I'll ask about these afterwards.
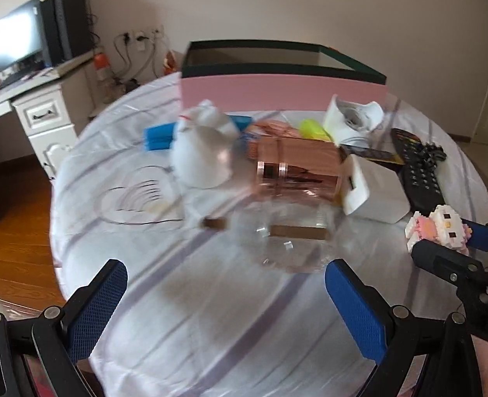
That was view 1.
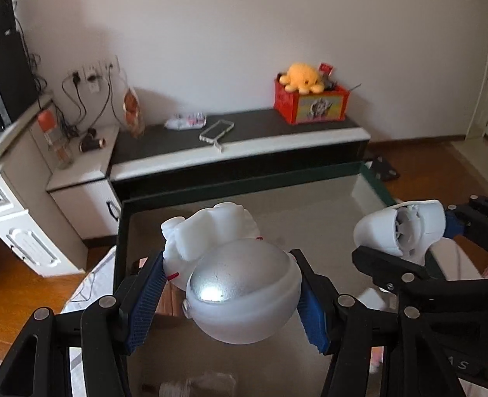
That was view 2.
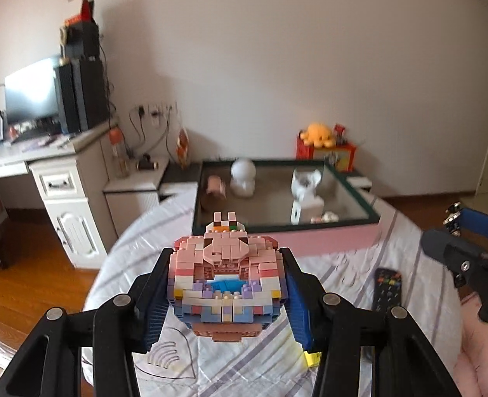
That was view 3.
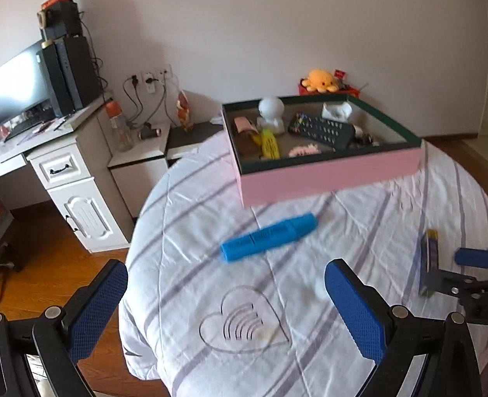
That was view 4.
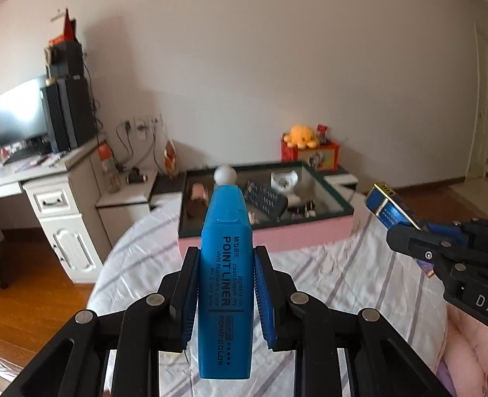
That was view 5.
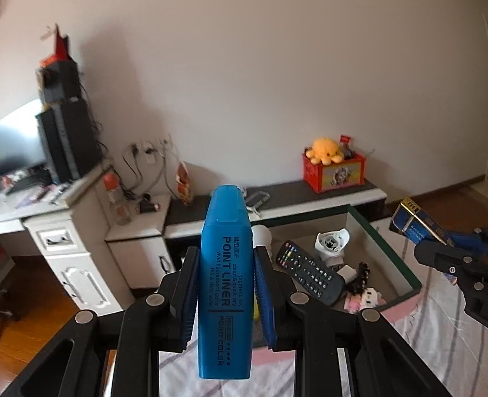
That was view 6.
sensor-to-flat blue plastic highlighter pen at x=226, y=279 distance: 10 centimetres.
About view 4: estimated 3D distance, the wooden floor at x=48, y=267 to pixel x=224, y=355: 150 centimetres.
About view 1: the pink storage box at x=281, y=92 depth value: 26 centimetres.
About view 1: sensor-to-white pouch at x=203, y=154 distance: 15 centimetres.
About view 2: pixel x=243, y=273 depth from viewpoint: 8 centimetres.
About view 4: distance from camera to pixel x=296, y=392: 13 centimetres.
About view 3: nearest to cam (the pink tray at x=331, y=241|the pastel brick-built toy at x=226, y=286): The pastel brick-built toy.
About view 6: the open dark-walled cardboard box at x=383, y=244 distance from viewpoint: 32 centimetres.
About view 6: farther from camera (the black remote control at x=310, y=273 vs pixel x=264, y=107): Pixel x=264, y=107.
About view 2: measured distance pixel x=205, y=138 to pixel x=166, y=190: 27 centimetres.
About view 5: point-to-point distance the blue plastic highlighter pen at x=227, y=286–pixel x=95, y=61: 153 centimetres.
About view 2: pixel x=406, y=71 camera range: 121 centimetres.
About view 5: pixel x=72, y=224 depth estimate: 92 centimetres.
